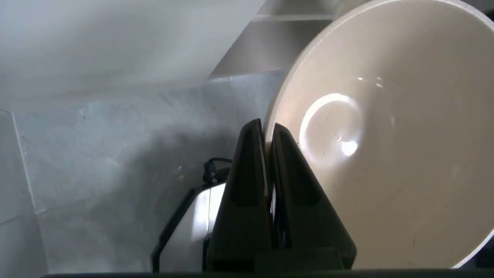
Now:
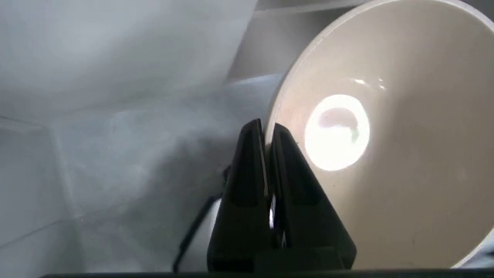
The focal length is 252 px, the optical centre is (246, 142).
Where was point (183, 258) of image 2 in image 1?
[164, 251]
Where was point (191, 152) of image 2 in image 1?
[167, 146]
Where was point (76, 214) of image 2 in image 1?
[38, 209]
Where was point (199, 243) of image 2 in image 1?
[182, 236]
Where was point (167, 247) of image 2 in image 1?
[139, 243]
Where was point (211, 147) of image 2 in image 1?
[188, 142]
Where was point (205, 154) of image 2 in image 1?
[182, 148]
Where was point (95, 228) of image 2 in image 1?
[60, 225]
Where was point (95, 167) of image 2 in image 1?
[62, 159]
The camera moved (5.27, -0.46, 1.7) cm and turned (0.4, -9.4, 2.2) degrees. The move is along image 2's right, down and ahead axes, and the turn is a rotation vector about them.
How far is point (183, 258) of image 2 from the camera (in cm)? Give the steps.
Match in image 1: (164, 251)
Lens distortion: small
Without the rotation = (164, 251) rotated by (-0.4, 9.4, -2.2) degrees = (212, 251)
Shift in x = 212 − 183 = 29 px
Pixels from centre = 212 − 246 = -34 px
Depth = (focal length × move right − pixels from centre × move ahead) ÷ shift = (252 × 5.27 − (-34) × 1.7) ÷ 29 = (1328.04 − (-57.8)) ÷ 29 = 1385.84 ÷ 29 = 47.8 cm
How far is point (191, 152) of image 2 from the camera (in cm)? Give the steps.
Match in image 1: (167, 146)
Lens distortion: small
Without the rotation = (167, 146) rotated by (-0.4, 9.4, -2.2) degrees = (211, 150)
Shift in x = 211 − 191 = 20 px
Pixels from centre = 211 − 246 = -35 px
Depth = (focal length × move right − pixels from centre × move ahead) ÷ shift = (252 × 5.27 − (-35) × 1.7) ÷ 20 = (1328.04 − (-59.5)) ÷ 20 = 1387.54 ÷ 20 = 69.4 cm
